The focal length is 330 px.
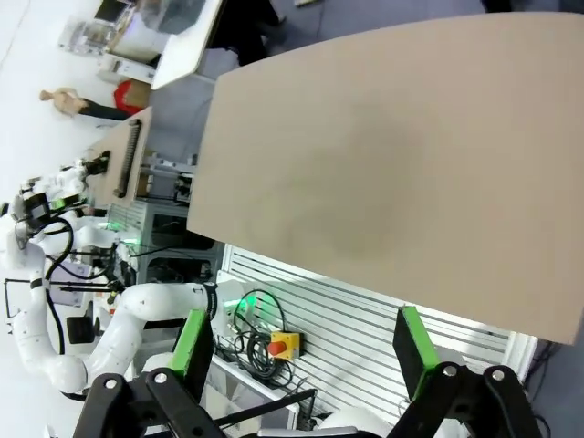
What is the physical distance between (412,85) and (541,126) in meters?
0.279

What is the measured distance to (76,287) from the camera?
2.002 metres

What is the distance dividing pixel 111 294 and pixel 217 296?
1.582m

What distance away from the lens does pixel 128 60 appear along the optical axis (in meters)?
3.862

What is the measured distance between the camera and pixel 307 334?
91.6 cm

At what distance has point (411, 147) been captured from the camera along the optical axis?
608mm

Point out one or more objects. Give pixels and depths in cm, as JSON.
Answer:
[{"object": "table", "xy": [392, 155], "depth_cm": 63.7}]

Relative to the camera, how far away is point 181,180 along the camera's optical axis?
9.700 ft

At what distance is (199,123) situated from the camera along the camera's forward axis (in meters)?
3.250

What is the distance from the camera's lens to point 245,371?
1.046 m

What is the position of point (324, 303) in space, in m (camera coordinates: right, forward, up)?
(0.084, 0.888, -0.216)

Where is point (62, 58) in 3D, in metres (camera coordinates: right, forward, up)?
(-3.494, 3.680, 2.501)

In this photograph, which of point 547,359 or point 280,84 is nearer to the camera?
point 280,84

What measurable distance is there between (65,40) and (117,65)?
1126mm

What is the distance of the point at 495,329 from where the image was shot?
1.881 feet

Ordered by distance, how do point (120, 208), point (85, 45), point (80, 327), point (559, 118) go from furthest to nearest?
point (85, 45)
point (80, 327)
point (120, 208)
point (559, 118)

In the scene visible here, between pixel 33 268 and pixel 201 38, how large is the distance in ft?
4.026

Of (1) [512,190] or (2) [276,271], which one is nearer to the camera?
(1) [512,190]
